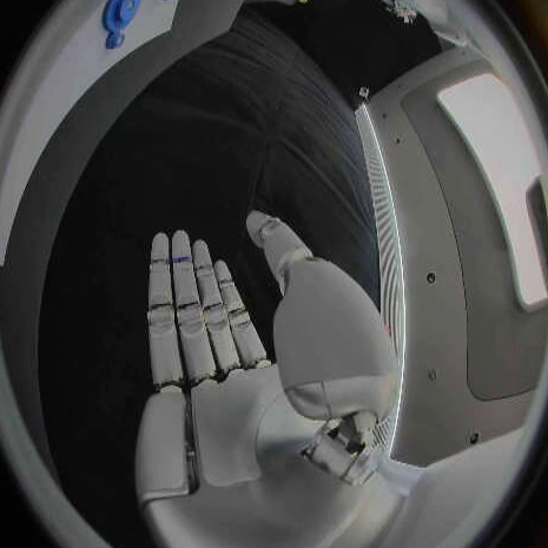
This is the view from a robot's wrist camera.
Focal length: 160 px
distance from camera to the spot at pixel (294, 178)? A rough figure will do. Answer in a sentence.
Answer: The camera is separated from the spot at pixel (294, 178) by 77 cm.
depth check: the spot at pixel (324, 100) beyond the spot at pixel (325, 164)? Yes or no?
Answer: Yes
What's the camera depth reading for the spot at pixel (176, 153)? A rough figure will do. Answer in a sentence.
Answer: The camera sees the spot at pixel (176, 153) at a depth of 47 cm.
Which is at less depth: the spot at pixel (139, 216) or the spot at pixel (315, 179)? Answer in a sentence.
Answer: In this photo, of the spot at pixel (139, 216) and the spot at pixel (315, 179), the one closer to the camera is the spot at pixel (139, 216).
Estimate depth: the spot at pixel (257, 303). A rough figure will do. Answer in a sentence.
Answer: The camera sees the spot at pixel (257, 303) at a depth of 58 cm.
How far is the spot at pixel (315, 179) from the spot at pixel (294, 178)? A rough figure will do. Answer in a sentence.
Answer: Measured point to point, the spot at pixel (315, 179) and the spot at pixel (294, 178) are 17 cm apart.
